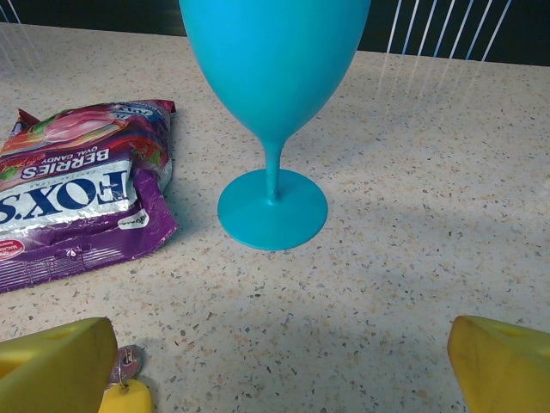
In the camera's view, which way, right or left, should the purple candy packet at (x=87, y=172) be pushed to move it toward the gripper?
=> right
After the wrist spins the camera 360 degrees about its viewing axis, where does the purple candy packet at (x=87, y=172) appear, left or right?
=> left
